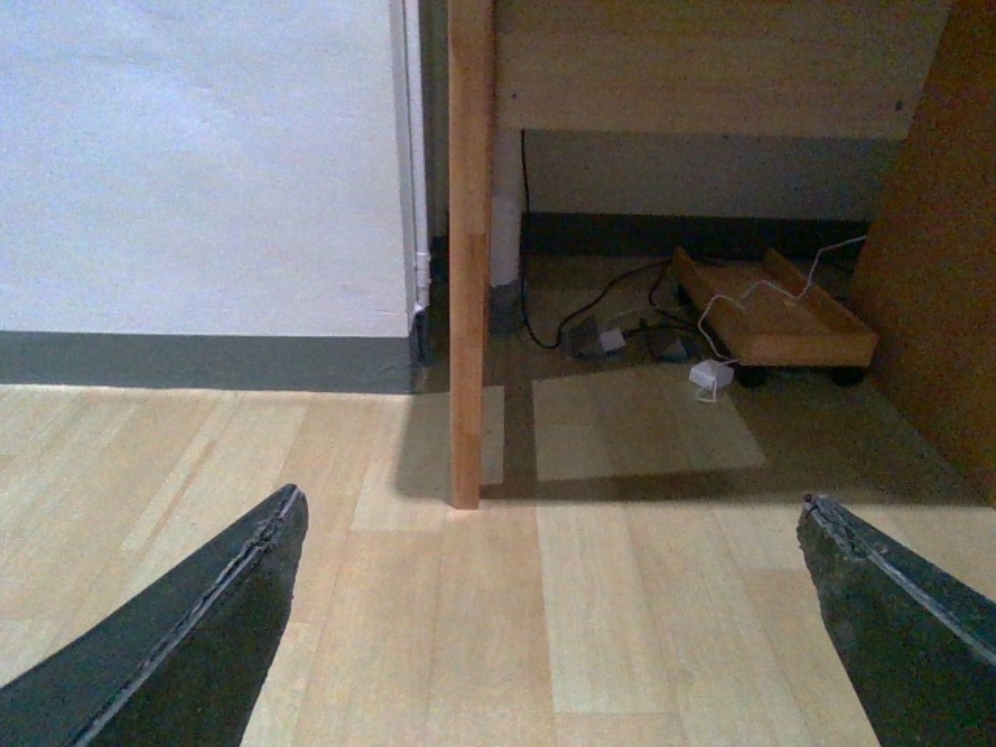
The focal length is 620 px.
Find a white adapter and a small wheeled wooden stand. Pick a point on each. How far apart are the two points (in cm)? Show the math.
White adapter: at (710, 374), depth ≈ 111.8 cm
Small wheeled wooden stand: at (766, 338), depth ≈ 108.3 cm
Offset across the image ≈ 10.7 cm
Depth offset = 111.8 - 108.3 = 3.5 cm
Distance = √(offset across the image² + depth offset²) = √(10.7² + 3.5²) = 11.3 cm
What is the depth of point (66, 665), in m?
0.06
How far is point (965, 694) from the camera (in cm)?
7.0
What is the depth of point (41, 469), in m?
0.89
